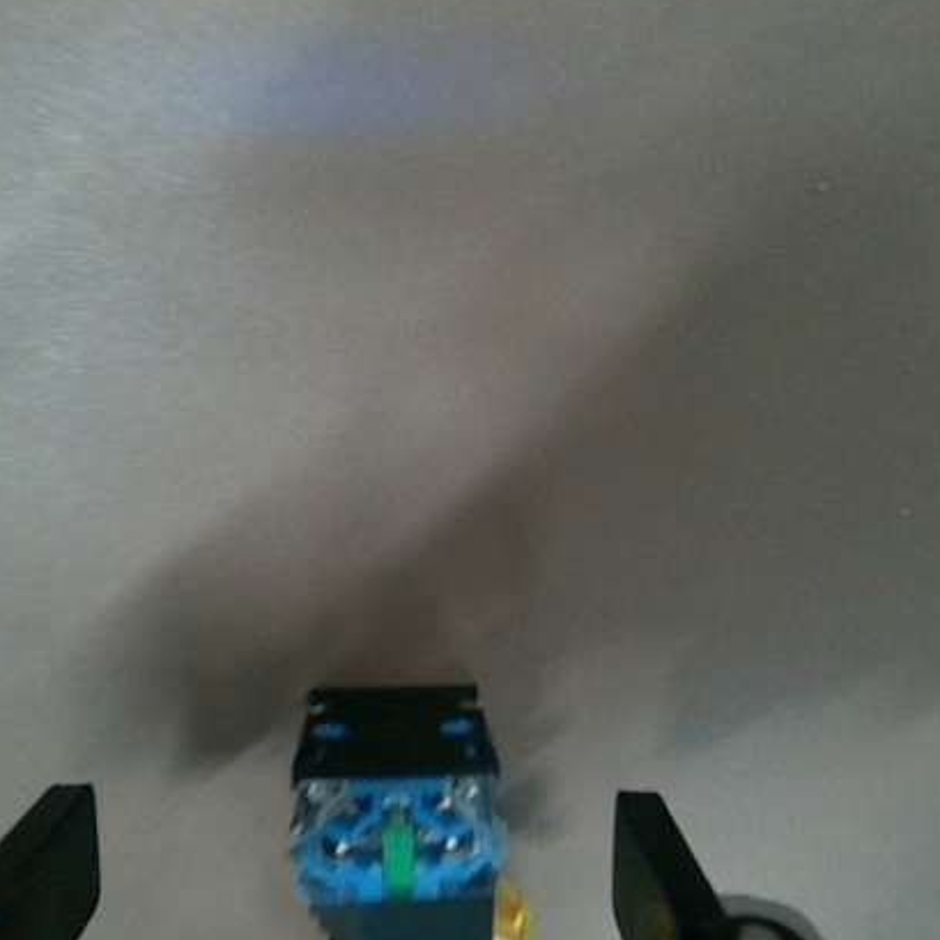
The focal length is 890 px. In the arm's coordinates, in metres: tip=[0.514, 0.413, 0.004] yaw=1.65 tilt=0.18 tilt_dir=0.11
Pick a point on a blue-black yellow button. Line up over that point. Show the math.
Blue-black yellow button: at (396, 819)
Going straight down, the gripper lands at: (365, 812)
Gap right in the image ≈ 0.006 m
Gap up in the image ≈ 0.010 m
Image right, in the arm's axes = (cos(yaw), sin(yaw)) = (cos(1.65), sin(1.65)) = (-0.079, 0.997)
Image up, in the arm's axes = (-sin(yaw), cos(yaw)) = (-0.997, -0.079)
Move = gap right · image right + gap up · image up = 0.006 · (-0.079, 0.997) + 0.010 · (-0.997, -0.079) = (-0.010, 0.005) m
New position = tip + move = (0.514, 0.413) + (-0.010, 0.005) = (0.504, 0.418) m
Distance to move = √((-0.010)² + 0.005²) = 0.011 m
Lined up already (within 0.02 m)? 0.011 < 0.02, so yes
